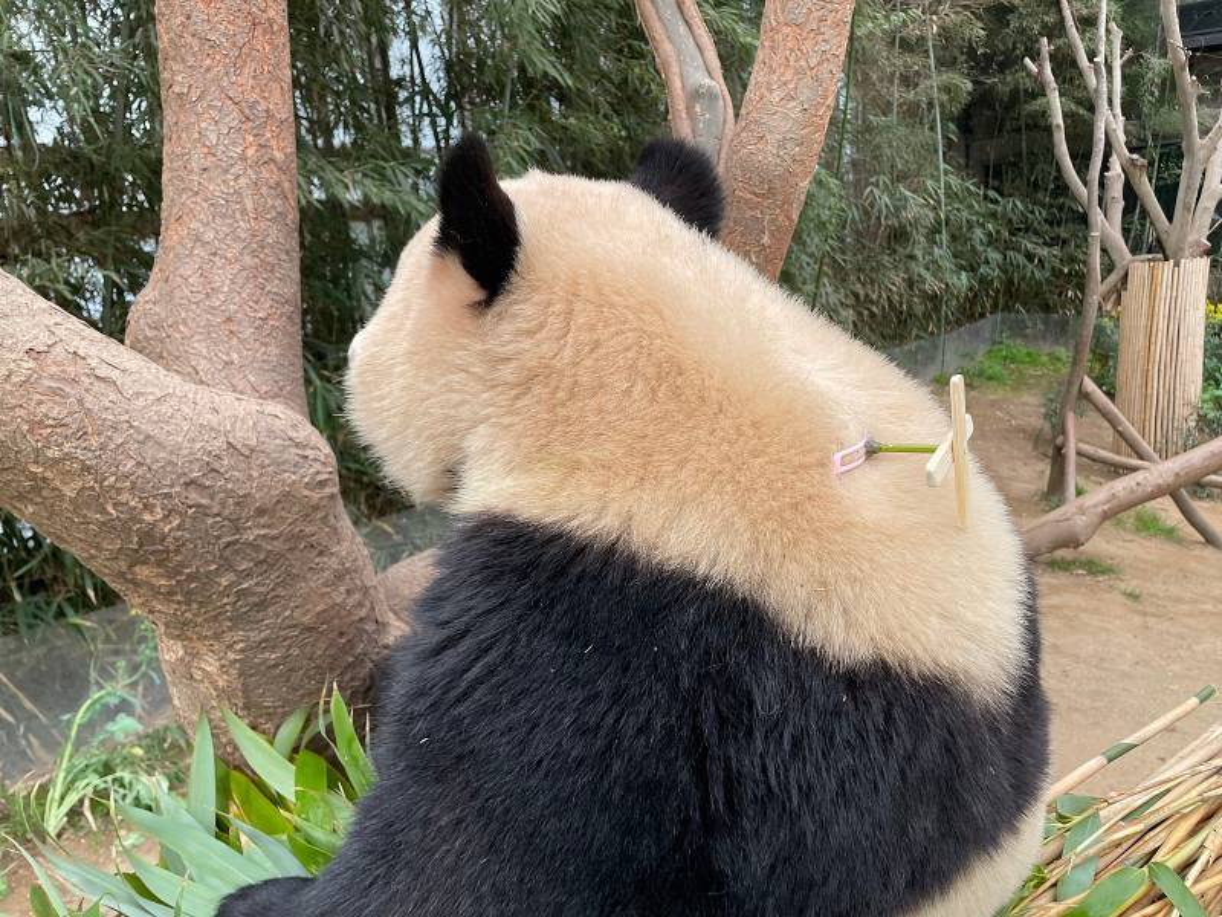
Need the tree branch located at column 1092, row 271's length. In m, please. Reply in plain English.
Roughly 1.93 metres.
